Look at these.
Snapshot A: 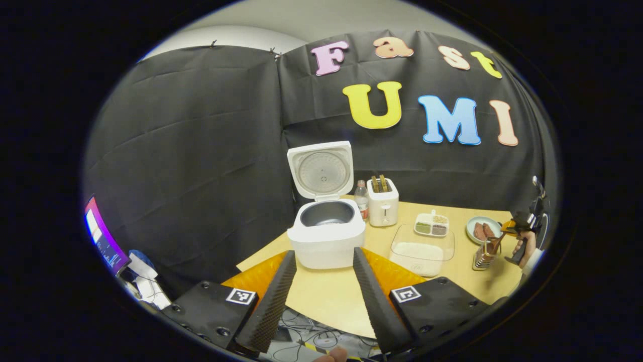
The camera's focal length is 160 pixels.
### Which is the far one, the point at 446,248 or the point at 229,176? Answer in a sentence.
The point at 229,176 lies farther out.

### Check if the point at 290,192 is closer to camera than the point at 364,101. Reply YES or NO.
NO

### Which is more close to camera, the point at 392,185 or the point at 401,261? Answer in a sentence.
The point at 401,261 is closest.

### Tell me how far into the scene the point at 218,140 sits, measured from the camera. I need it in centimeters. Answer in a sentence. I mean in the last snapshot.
The camera is 78.5 cm from the point at 218,140.

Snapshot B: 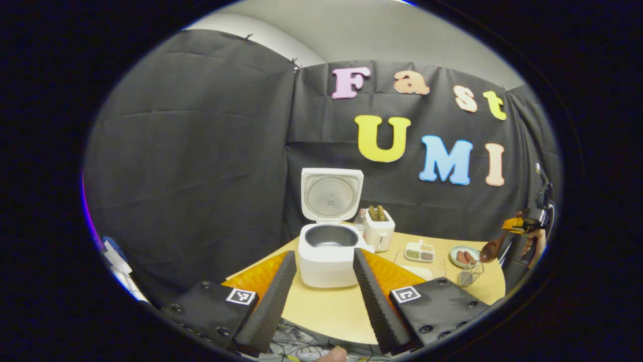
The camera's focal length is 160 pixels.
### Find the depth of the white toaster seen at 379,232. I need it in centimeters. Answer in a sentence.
The white toaster seen at 379,232 sits about 69.4 cm away.

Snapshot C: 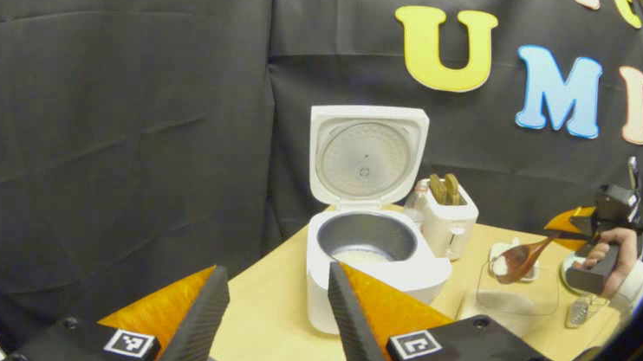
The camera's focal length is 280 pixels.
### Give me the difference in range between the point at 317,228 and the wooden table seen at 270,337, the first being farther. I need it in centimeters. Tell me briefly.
15.2 cm behind.

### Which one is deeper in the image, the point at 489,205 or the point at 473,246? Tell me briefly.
Farther: the point at 489,205

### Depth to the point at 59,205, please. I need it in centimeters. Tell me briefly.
Roughly 47.3 cm.

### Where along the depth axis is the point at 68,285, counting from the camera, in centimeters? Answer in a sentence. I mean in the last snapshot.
The depth is 50.5 cm.

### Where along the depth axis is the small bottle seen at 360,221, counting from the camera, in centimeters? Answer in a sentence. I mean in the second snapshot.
The small bottle seen at 360,221 sits about 75.4 cm away.

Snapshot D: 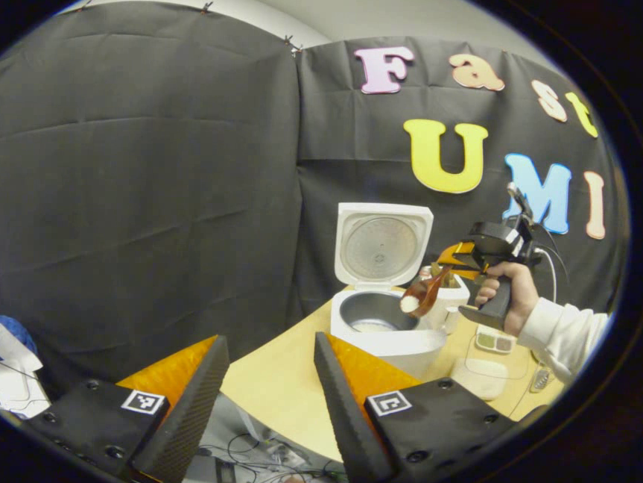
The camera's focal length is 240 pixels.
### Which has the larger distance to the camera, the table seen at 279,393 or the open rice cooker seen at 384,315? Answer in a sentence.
The open rice cooker lies farther out.

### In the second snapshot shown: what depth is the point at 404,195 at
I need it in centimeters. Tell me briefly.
Estimated at 96.3 cm.

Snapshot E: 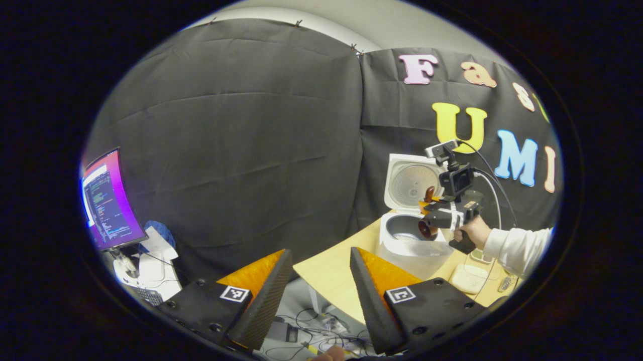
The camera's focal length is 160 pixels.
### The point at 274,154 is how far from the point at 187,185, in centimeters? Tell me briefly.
Somewhere around 46.9 cm.

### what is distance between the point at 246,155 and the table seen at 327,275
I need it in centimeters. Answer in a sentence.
My estimate is 67.6 cm.

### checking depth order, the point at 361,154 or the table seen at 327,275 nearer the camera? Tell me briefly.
The table seen at 327,275.

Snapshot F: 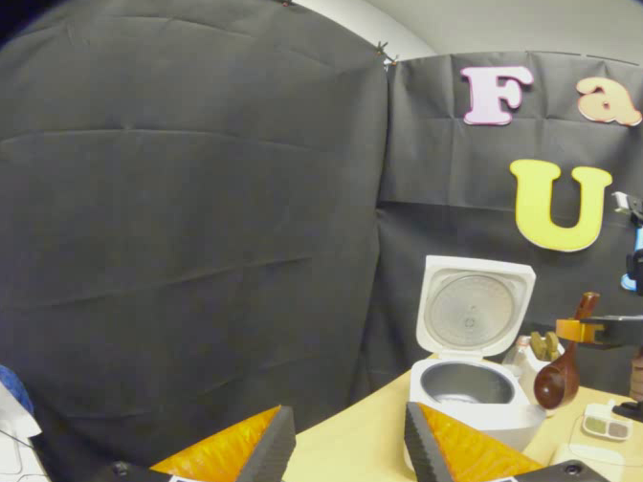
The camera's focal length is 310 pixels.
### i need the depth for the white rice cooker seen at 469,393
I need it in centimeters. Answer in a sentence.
It's about 59.3 cm away.

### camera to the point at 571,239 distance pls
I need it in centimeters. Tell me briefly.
Roughly 77.0 cm.

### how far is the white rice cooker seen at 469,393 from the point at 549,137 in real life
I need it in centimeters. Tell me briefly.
Around 102.4 cm, point to point.

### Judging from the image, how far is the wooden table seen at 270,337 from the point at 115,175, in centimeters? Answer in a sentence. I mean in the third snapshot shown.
I get 63.4 cm.

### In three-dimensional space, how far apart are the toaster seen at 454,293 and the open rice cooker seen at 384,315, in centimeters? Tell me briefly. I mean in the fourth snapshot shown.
roughly 24.9 cm

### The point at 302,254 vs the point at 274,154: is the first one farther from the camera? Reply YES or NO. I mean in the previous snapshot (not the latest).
YES

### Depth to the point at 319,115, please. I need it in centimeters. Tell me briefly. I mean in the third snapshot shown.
Around 56.8 cm.

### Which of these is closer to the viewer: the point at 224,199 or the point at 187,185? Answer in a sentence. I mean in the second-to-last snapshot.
The closer one is the point at 187,185.

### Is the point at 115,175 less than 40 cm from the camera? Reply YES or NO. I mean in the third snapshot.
NO

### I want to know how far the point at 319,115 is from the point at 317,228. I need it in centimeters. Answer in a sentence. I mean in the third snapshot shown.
It's about 28.9 cm.

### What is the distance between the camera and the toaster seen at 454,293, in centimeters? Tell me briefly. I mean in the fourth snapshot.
66.4 cm or so.

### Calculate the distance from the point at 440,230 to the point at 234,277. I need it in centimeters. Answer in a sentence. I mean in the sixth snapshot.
I get 78.9 cm.

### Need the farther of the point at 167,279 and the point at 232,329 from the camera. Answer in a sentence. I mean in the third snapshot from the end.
The point at 232,329, it's more distant.

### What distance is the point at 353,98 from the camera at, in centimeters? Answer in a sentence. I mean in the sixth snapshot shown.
The depth is 113.3 cm.

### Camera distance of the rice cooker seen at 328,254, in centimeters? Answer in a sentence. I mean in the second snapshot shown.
The depth is 44.1 cm.

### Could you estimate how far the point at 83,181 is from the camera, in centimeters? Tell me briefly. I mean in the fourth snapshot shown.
Somewhere near 37.6 cm.

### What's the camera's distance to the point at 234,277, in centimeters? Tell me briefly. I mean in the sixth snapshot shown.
Looks like 85.4 cm.

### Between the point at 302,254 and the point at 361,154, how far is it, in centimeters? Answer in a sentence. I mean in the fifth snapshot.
I'd say 100.7 cm.

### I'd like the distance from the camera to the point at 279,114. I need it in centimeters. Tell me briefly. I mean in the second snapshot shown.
Depth: 112.5 cm.

